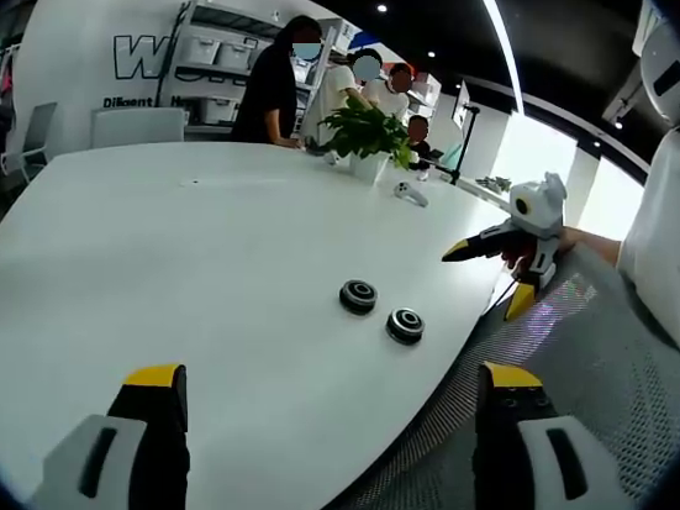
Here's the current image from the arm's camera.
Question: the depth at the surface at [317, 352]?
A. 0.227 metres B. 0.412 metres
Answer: A. 0.227 metres

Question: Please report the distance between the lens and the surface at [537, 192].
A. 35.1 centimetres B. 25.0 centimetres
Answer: B. 25.0 centimetres

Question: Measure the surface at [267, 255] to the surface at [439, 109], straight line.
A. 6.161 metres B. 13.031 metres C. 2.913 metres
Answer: A. 6.161 metres

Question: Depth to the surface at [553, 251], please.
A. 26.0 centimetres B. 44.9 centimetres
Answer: A. 26.0 centimetres

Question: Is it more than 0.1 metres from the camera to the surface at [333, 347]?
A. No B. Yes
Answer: B. Yes

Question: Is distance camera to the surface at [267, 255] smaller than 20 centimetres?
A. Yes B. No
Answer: B. No

